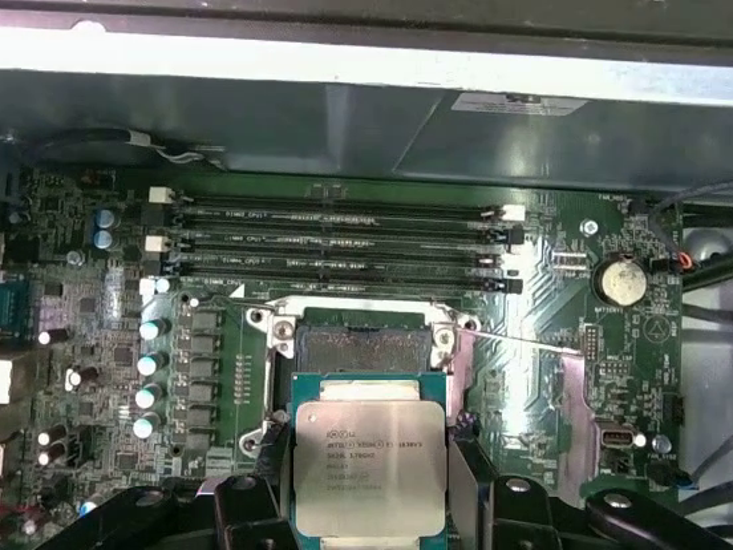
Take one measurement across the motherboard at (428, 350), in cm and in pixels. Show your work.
Actual span ≈ 28.6 cm
Opposite edges: (32, 359), (680, 345)
Span in pixels = sqrt((680 - 32)^2 + (359 - 345)^2) = 648 px
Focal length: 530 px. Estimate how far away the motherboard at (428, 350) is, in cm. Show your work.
Distance from the camera = focal length * actual span / span in pixels = 530 * 28.6 / 648 = 23.4 cm
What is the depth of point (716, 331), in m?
0.250
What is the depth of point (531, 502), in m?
0.103
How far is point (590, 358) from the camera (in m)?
0.234
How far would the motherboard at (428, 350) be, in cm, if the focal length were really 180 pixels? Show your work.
Distance from the camera = focal length * actual span / span in pixels = 180 * 28.6 / 648 = 7.9 cm
